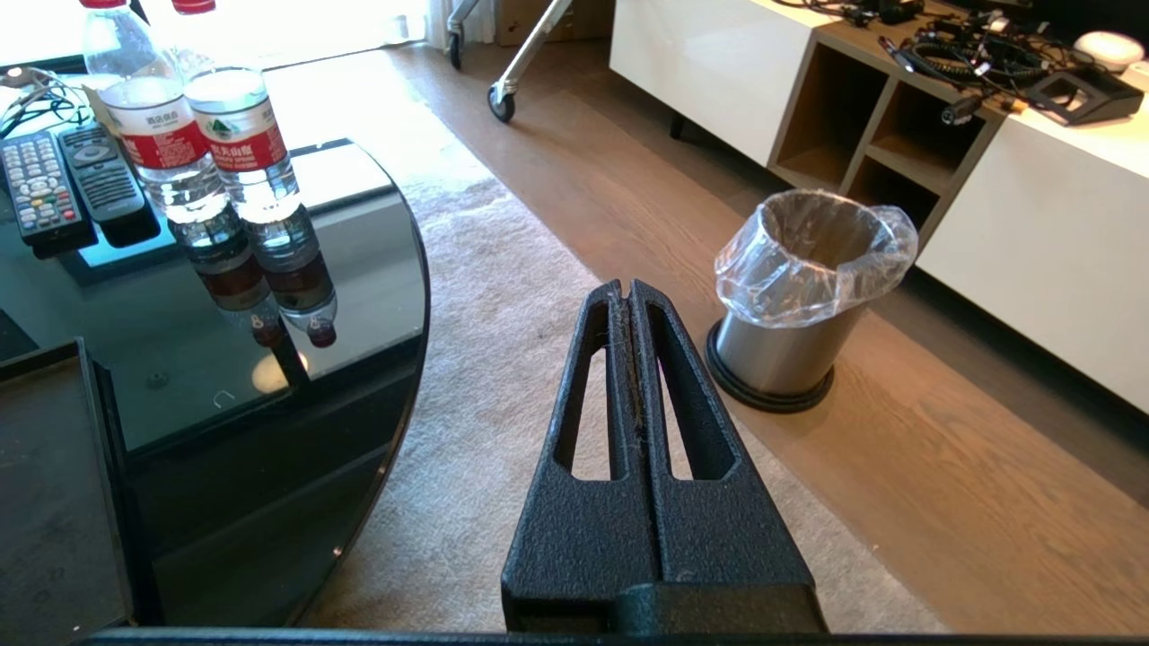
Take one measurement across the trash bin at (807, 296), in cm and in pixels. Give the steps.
Physical span: about 22.2 cm
Edges: (727, 244), (853, 326)
Span in the image = sqrt((853 - 727)^2 + (326 - 244)^2) = 150 px
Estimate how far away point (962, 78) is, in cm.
93.1
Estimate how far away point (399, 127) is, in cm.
156.2
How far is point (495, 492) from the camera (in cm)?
87.5
